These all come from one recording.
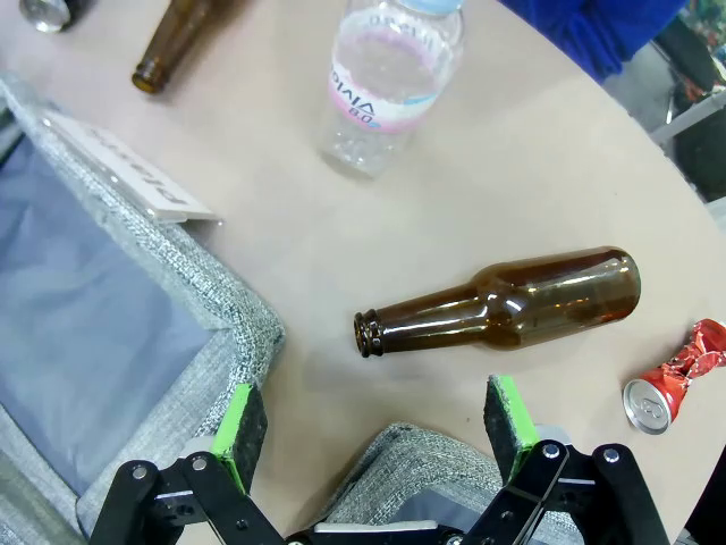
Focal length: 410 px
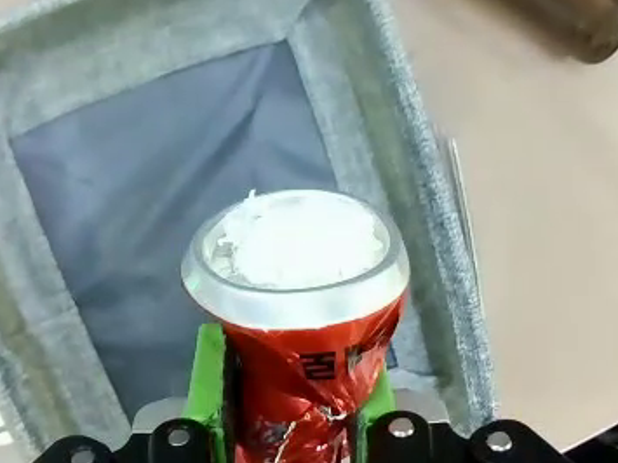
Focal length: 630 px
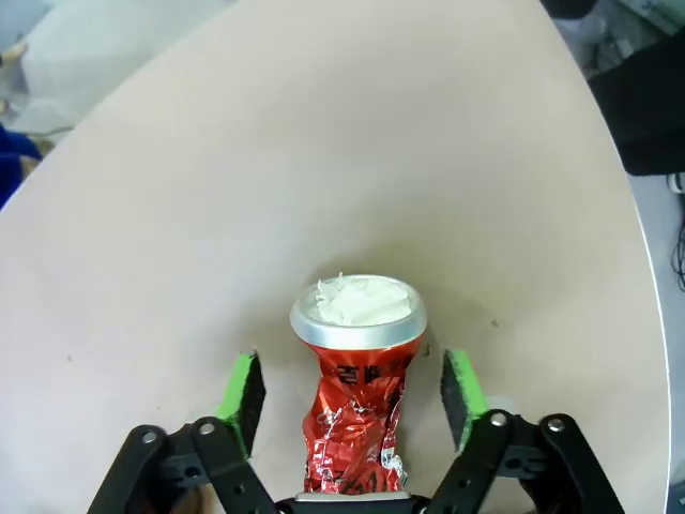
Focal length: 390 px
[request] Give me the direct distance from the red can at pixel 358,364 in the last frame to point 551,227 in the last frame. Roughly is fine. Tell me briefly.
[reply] I'd say 4 inches.
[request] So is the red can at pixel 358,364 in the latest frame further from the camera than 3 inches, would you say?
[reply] yes
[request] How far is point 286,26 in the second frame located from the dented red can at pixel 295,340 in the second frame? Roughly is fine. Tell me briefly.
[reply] ~9 inches
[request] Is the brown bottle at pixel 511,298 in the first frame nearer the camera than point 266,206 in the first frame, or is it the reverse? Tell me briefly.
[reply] The brown bottle at pixel 511,298 in the first frame is the nearer one.
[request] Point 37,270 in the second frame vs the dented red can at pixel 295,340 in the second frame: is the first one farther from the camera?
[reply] yes
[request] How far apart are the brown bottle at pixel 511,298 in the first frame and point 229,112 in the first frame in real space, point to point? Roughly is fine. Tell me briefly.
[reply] Somewhere around 9 inches.
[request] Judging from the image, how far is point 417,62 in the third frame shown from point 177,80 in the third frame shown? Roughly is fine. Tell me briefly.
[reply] roughly 4 inches
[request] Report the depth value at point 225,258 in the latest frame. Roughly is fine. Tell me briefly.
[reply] Depth: 7 inches.
